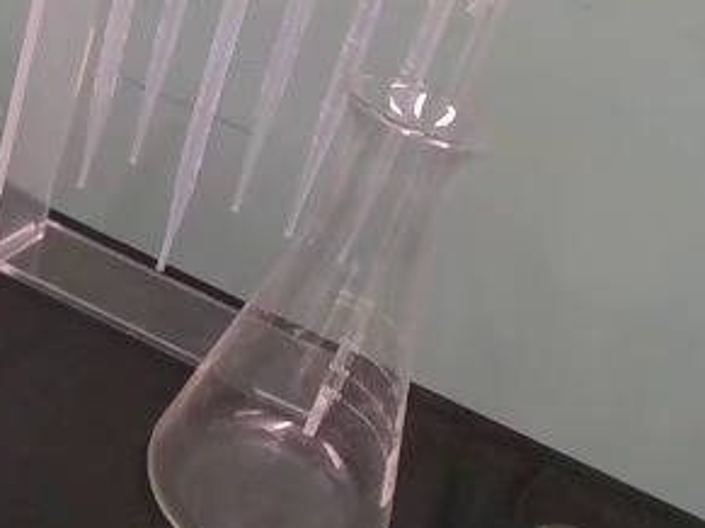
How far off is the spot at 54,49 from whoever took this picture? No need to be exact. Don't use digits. three hundred fifty-four millimetres
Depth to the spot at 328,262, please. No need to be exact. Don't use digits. two hundred eighty-three millimetres
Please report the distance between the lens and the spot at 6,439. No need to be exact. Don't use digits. three hundred ten millimetres
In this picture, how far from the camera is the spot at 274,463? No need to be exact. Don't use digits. three hundred eighteen millimetres
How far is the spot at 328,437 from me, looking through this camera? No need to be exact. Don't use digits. three hundred fifteen millimetres
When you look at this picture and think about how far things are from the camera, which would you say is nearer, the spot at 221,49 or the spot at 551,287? the spot at 221,49
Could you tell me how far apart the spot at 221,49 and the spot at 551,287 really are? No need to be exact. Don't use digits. three hundred seventy-two millimetres
